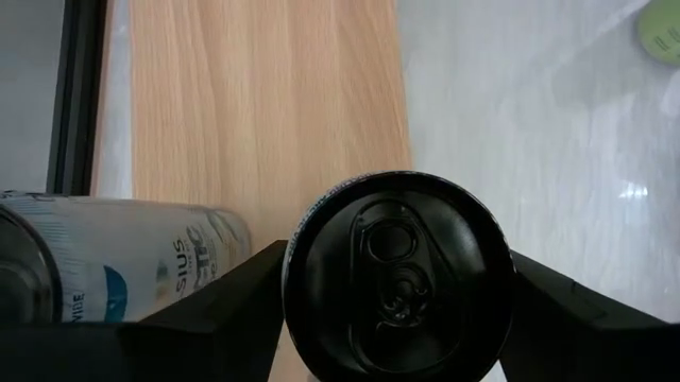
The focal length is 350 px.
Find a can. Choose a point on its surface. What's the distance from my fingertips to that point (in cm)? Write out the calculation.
Where the fingertips would meet: pixel (375, 254), depth ≈ 11.0 cm
Can: pixel (397, 277), depth ≈ 7.9 cm
Ahead = object depth - fingertip depth = 7.9 - 11.0 = -3.1 cm
Right of the fingertips ≈ 0.2 cm
Down from the fingertips ≈ 0.0 cm
Straight-line distance = sqrt(ahead^2 + right^2 + down^2) = sqrt((-3.1)^2 + 0.2^2 + 0.0^2) = 3.1 cm
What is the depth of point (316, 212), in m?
0.079
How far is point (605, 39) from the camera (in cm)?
30.0
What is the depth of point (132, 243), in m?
0.104
